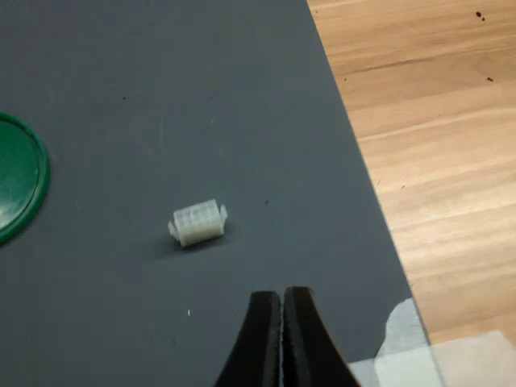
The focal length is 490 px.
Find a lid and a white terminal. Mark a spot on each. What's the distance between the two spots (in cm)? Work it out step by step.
Lid: pixel (24, 161), depth: about 27.3 cm
White terminal: pixel (199, 222), depth: about 24.9 cm
Gap in the image plane: about 10.4 cm
Depth gap = 27.3 - 24.9 = 2.4 cm
Straight-line distance = sqrt(gap in the image plane^2 + depth gap^2) = sqrt(10.4^2 + 2.4^2) = 10.7 cm
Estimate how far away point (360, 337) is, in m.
0.25
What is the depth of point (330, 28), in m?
0.33
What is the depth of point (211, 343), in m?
0.24
